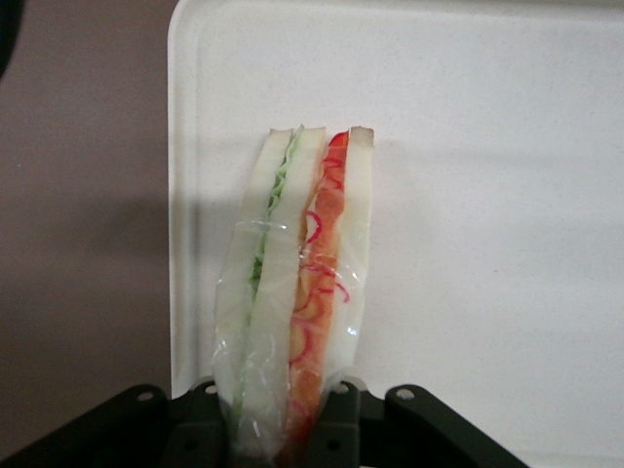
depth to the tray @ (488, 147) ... 20 cm
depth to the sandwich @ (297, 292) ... 11 cm
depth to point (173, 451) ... 8 cm
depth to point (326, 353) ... 11 cm
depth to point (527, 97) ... 19 cm
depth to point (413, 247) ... 21 cm
